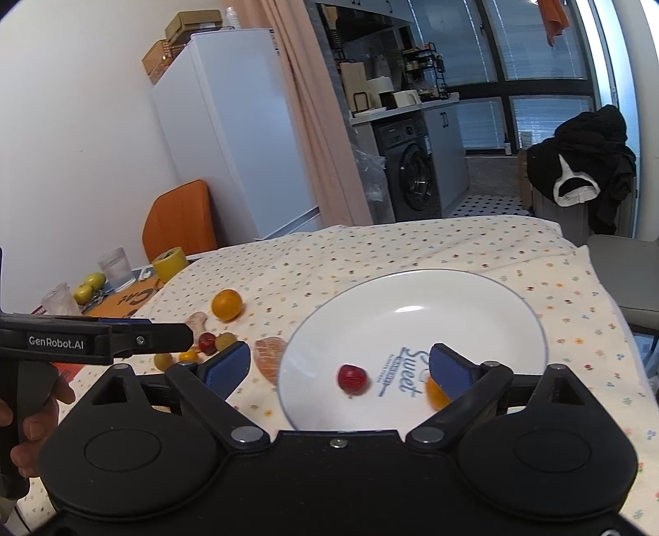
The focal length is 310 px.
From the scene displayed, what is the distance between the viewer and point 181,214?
1213mm

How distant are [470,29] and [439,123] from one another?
1040 millimetres

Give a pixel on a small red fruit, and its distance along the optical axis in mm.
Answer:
(351, 379), 227 mm

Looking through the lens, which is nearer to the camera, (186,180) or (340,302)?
(340,302)

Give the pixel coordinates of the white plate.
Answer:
[412, 321]

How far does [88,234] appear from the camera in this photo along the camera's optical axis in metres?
1.04

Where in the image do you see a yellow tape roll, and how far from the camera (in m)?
(167, 263), 0.601 m

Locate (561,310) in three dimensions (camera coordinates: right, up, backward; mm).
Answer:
(214, -36, -238)

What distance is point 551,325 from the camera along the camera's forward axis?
0.746 ft

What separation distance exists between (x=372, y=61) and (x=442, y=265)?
102.10 inches

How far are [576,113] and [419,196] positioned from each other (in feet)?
5.31

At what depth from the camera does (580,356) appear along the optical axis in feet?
0.61

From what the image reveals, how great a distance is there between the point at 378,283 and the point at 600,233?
1.03 m

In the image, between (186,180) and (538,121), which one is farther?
(538,121)

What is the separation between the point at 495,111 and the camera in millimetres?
2144

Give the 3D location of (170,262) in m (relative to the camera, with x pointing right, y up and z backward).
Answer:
(-0.370, 0.022, -0.603)

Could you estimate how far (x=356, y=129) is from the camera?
60.74 inches

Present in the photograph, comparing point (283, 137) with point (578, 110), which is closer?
point (283, 137)

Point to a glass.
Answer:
(118, 268)

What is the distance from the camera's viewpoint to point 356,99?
1.55 meters

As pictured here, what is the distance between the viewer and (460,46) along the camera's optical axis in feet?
6.55
